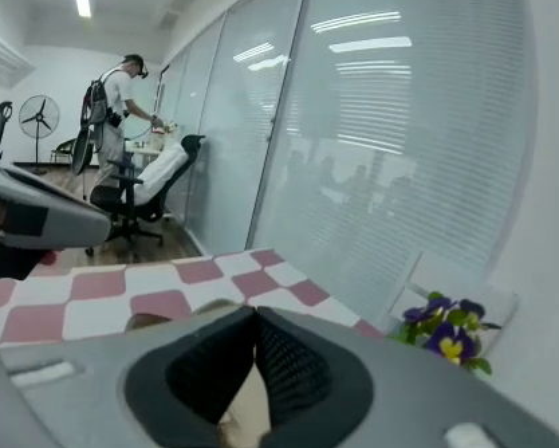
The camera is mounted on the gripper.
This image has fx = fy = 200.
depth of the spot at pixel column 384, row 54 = 60.7cm
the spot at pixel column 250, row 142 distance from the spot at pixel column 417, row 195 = 97.1cm
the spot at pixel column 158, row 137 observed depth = 182.9cm
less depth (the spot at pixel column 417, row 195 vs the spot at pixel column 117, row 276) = the spot at pixel column 117, row 276
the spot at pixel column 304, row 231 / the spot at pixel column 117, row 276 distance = 79.7cm
